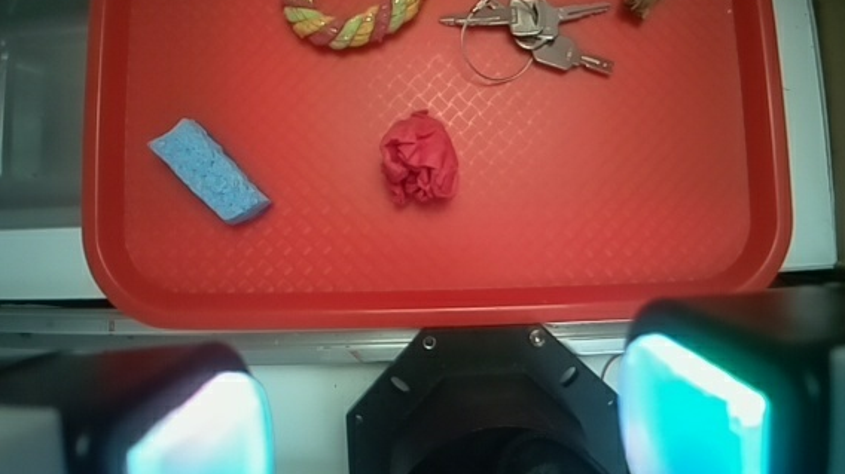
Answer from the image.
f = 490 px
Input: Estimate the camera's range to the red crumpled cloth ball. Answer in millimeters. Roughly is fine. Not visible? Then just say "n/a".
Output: 242mm
